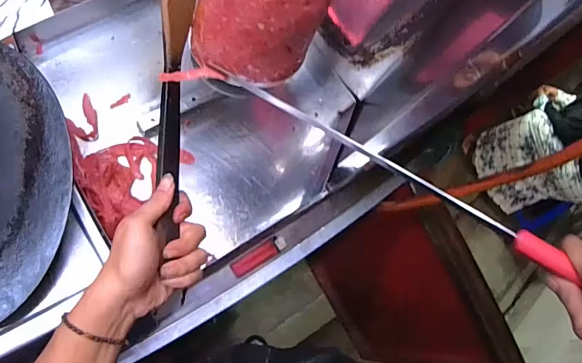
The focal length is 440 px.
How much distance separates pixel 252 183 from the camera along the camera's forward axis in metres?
0.57

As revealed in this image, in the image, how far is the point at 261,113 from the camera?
0.59m

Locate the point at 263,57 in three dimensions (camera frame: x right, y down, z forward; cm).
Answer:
(-2.7, -12.1, 41.4)

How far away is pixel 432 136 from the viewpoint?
0.64 metres

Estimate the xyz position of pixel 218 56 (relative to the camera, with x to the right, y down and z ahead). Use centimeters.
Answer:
(-7.3, -12.6, 42.1)

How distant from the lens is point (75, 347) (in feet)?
1.07

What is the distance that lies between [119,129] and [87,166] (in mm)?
64

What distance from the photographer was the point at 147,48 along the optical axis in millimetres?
567

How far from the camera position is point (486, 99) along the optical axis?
0.59 meters

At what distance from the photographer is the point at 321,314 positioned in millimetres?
1544

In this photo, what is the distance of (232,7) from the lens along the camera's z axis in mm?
362

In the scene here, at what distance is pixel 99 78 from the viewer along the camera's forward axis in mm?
540

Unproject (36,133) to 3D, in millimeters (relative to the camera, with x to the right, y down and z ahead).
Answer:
(-258, -42, 385)
